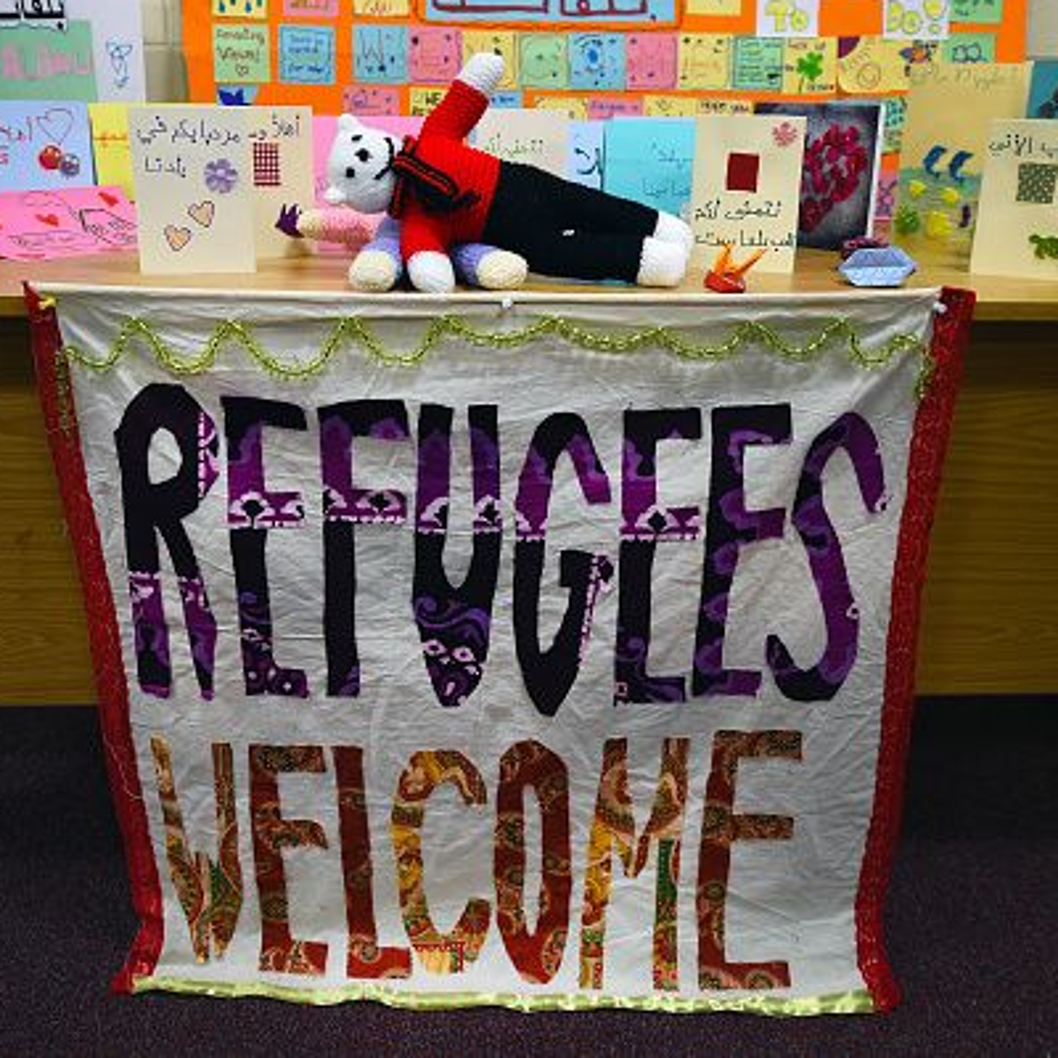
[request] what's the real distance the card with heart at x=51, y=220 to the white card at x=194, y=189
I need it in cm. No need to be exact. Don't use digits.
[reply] thirty-two centimetres
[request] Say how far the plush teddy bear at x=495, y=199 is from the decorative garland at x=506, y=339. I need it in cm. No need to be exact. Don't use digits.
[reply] seventeen centimetres
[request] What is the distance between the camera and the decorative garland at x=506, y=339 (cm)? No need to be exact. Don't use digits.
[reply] one hundred sixty centimetres
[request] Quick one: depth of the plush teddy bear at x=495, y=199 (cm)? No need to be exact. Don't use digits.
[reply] one hundred sixty-seven centimetres
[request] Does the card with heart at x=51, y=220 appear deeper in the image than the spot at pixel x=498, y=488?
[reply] yes
